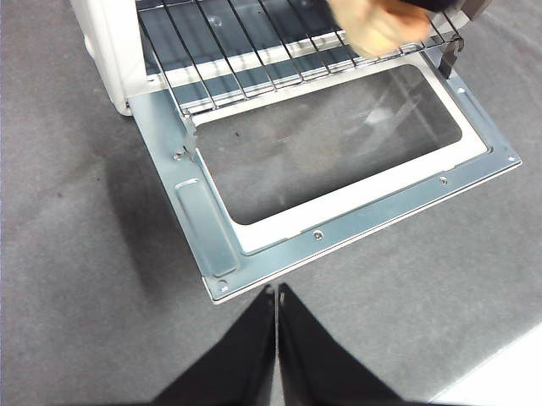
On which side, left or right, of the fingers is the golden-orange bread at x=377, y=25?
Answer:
Confirmed: right.
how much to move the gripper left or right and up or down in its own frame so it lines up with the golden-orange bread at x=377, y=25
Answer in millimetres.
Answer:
It's 62 mm right and 91 mm up.
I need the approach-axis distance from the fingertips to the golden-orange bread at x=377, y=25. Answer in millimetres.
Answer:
Around 149 mm to go.
